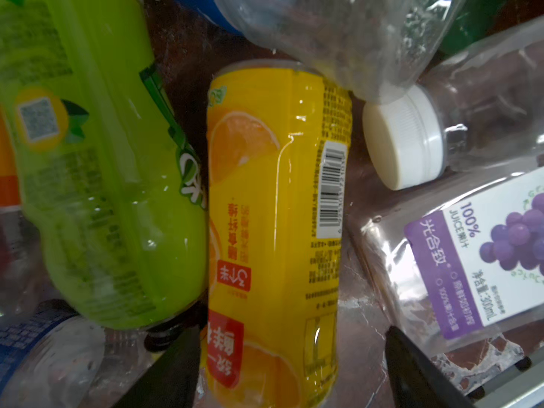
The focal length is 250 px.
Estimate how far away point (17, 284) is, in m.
0.106
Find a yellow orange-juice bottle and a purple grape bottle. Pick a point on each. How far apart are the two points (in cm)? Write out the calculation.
Yellow orange-juice bottle: at (271, 228), depth ≈ 9.0 cm
Purple grape bottle: at (516, 240), depth ≈ 10.6 cm
Offset in the image plane ≈ 10.2 cm
Depth offset = 10.6 - 9.0 = 1.6 cm
Straight-line distance = √(offset in the image plane² + depth offset²) = √(10.2² + 1.6²) = 10.3 cm
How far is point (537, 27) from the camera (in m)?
0.089
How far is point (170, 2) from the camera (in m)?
0.144
